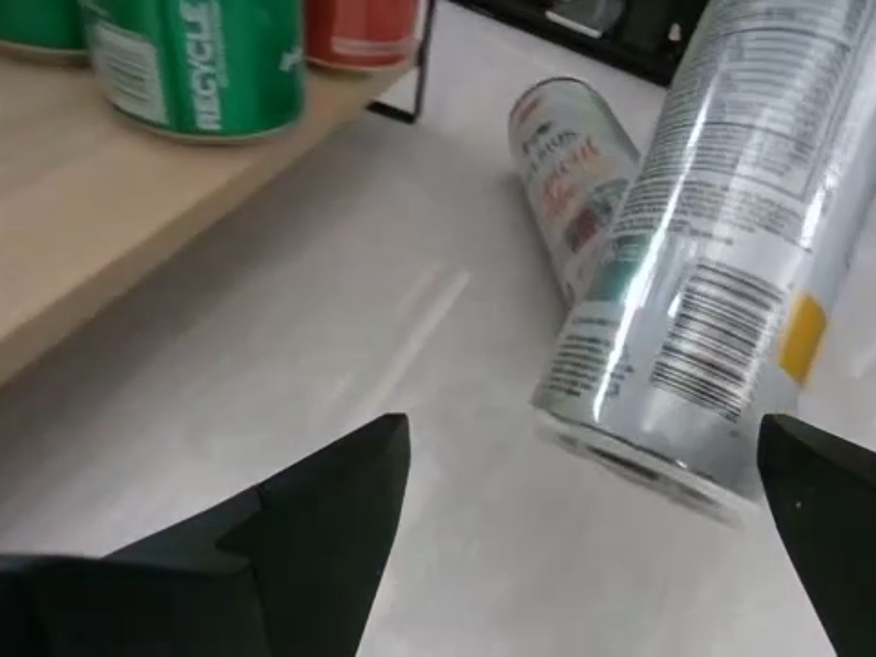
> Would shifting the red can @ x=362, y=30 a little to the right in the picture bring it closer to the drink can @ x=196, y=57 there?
no
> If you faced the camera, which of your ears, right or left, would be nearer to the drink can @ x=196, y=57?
right
